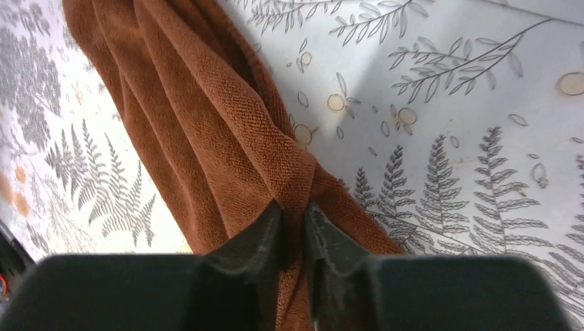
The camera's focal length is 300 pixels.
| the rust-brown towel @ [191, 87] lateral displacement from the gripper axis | Left 6 cm. |
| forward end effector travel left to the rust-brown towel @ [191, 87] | 5 cm. |
